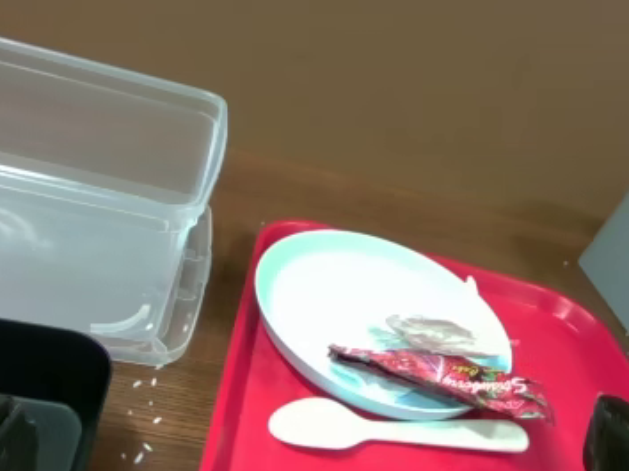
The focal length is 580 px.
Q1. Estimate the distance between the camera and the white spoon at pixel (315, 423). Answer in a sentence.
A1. The camera sees the white spoon at a depth of 313 millimetres.

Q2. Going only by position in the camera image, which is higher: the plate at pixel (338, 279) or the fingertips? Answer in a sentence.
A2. The plate at pixel (338, 279) is higher in the camera image.

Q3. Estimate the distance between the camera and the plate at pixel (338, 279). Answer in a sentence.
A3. The camera sees the plate at a depth of 440 millimetres.

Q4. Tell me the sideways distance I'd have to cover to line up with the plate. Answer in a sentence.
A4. For the fingers to line up with the plate, the hand should shift 22 millimetres to the right.

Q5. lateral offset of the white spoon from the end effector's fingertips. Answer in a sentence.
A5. Seen from the wrist camera, the white spoon is offset from the fingertips by 4 millimetres to the right.

